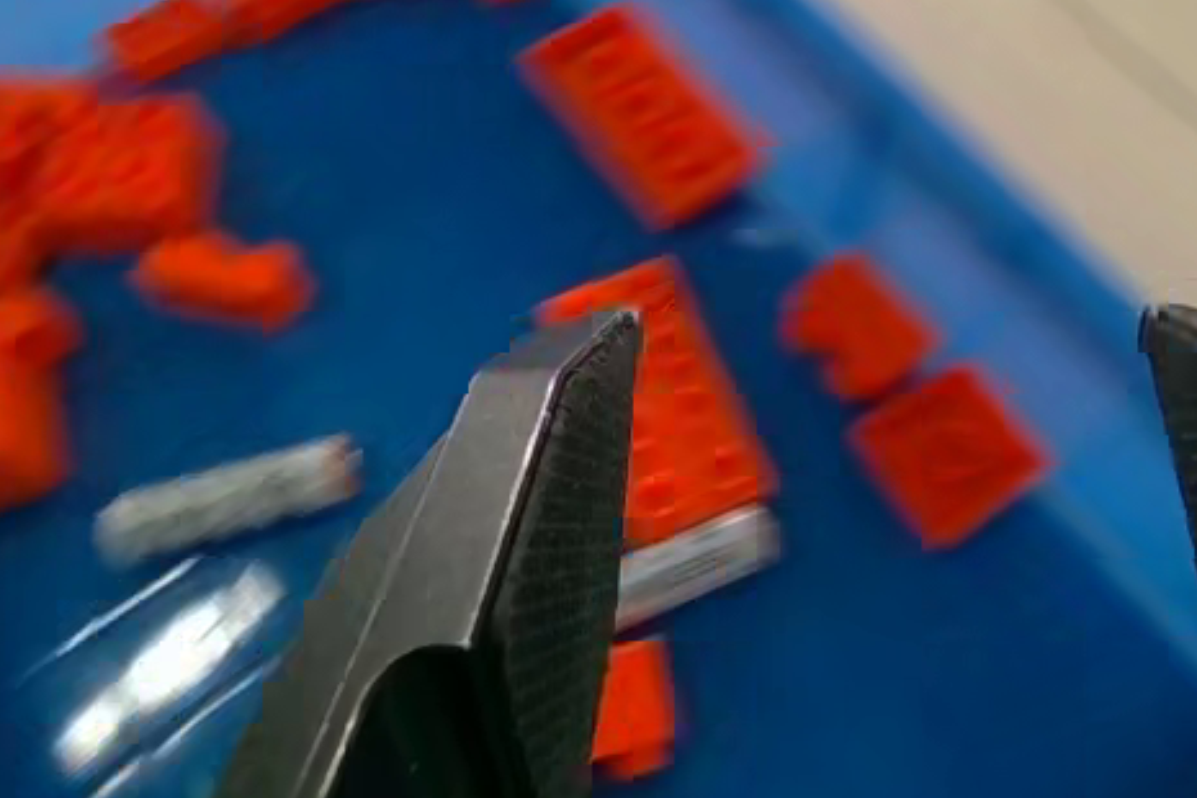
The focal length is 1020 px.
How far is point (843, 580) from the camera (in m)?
0.20
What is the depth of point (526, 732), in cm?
6.3
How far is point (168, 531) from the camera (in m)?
0.20
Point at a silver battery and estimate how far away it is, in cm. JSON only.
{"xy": [232, 500], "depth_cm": 19.7}
